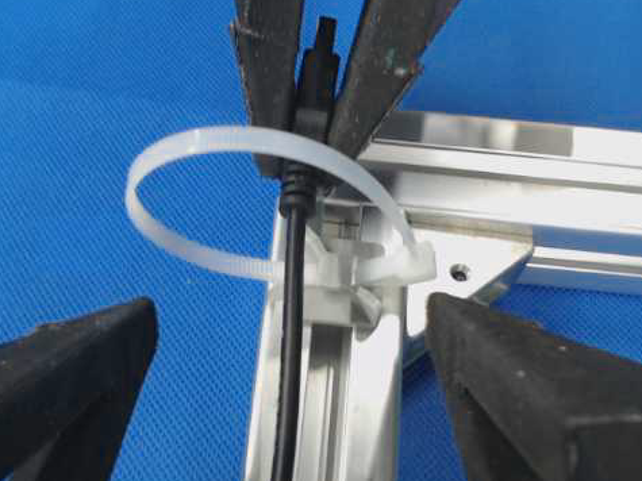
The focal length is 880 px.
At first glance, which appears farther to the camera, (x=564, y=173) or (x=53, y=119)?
(x=53, y=119)

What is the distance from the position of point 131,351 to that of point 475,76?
150 mm

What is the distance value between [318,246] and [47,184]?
3.47 inches

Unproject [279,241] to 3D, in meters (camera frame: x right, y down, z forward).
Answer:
(-0.009, 0.000, 0.193)

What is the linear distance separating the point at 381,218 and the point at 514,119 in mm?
74

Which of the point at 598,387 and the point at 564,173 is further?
the point at 564,173

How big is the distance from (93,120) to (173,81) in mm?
25

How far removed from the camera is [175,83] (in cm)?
25.2

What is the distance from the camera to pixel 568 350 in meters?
0.111

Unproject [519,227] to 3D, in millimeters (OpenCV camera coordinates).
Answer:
(44, -3, 197)

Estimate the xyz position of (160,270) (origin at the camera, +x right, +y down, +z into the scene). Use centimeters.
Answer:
(-4.0, 0.8, 22.0)

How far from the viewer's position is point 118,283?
21.8cm

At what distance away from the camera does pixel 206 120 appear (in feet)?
0.804

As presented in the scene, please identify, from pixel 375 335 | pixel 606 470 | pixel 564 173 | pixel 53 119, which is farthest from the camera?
pixel 53 119

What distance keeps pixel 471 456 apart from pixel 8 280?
131 millimetres

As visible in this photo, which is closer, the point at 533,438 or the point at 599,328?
the point at 533,438

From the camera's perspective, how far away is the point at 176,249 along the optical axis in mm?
169

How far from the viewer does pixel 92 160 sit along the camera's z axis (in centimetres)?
23.7

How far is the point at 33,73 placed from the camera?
0.828ft

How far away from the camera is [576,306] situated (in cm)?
21.7

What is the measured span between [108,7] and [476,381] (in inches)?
7.44

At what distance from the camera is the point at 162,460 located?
195mm

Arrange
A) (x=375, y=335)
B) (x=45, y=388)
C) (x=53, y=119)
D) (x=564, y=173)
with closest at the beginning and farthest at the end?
(x=45, y=388) → (x=375, y=335) → (x=564, y=173) → (x=53, y=119)
